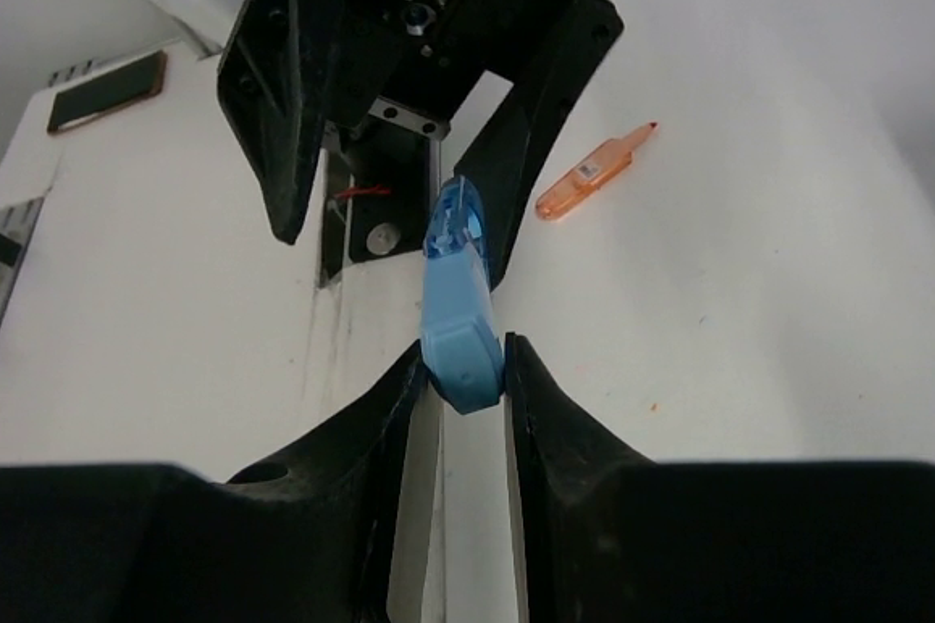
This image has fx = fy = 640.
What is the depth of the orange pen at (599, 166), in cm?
50.3
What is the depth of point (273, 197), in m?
0.219
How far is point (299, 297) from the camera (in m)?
0.540
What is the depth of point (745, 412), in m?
0.381
